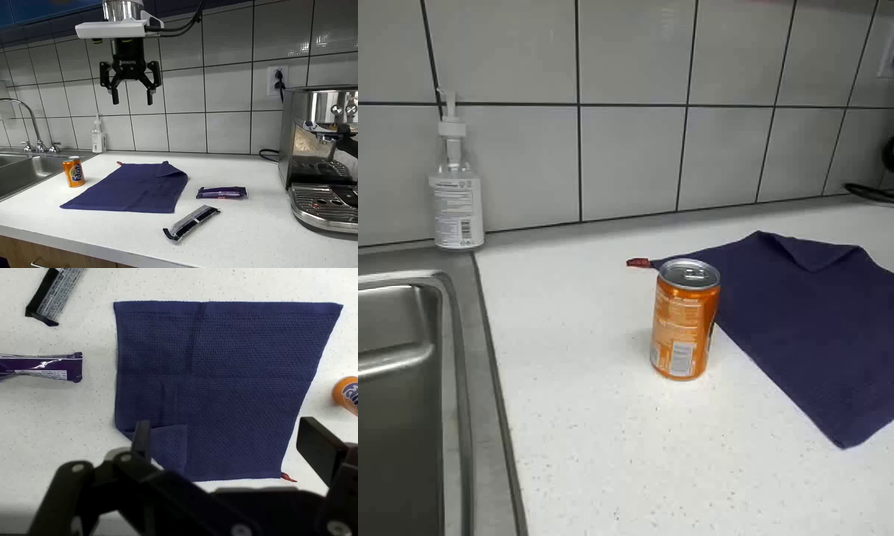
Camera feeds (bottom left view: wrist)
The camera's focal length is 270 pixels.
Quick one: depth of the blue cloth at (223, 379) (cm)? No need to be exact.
Looks like 46 centimetres.
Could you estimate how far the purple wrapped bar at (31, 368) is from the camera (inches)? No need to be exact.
15 inches from the camera.
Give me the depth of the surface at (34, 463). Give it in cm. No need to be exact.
Depth: 49 centimetres.
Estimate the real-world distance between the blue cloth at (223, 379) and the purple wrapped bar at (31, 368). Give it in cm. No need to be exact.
Best guess: 30 centimetres.
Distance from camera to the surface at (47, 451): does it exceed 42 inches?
nope
